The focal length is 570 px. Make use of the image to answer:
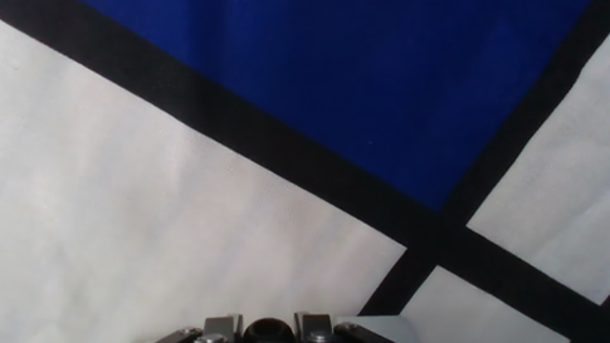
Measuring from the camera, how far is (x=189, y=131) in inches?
10.98

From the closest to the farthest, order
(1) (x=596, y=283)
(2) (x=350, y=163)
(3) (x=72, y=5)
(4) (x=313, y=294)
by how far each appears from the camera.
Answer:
(3) (x=72, y=5) < (2) (x=350, y=163) < (4) (x=313, y=294) < (1) (x=596, y=283)

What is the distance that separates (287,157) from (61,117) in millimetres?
112

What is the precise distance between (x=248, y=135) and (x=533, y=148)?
0.15 m

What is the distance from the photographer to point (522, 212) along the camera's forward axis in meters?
0.32

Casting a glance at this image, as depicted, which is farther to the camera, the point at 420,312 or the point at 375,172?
the point at 420,312

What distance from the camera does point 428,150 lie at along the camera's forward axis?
301mm

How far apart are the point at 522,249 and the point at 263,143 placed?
6.34 inches

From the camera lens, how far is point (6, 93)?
0.26m

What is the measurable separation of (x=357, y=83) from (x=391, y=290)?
0.12 meters

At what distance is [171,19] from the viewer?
26.1cm

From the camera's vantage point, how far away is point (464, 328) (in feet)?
1.12

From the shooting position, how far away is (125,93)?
26.8cm

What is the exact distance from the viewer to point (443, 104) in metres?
0.29

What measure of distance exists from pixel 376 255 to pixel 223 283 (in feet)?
0.28

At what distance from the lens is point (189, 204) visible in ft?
0.95

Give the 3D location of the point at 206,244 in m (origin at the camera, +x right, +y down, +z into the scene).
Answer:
(-0.052, 0.039, 0.300)

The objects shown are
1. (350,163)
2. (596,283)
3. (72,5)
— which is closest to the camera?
(72,5)

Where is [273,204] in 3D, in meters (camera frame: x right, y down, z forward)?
(-0.017, 0.017, 0.298)

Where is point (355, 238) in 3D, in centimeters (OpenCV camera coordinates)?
(2.7, 3.6, 31.2)

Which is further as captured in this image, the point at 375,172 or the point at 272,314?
the point at 272,314

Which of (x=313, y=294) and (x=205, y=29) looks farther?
(x=313, y=294)

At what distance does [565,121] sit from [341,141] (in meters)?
0.12
